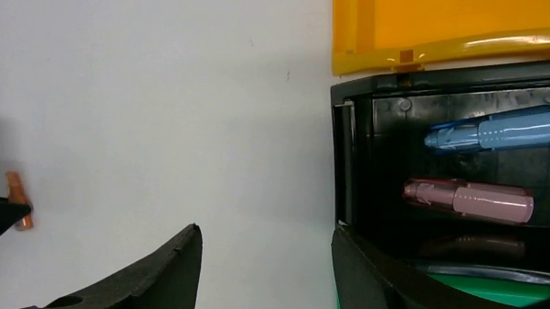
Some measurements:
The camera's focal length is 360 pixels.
Q1. Are my finger tips less than 28 cm off from the pink marker @ (470, 200)?
A1. Yes.

Q2. Distance from the end of the fingers to the blue marker @ (494, 131), please. I need it in cm.
A2. Around 18.6 cm.

Q3. How far must I translate sideways so my jaws align with the black bin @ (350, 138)? I need it in cm.
A3. Right 5.8 cm.

Q4. From the camera, how far is the black bin? I need it in cm.
A4. Around 25.6 cm.

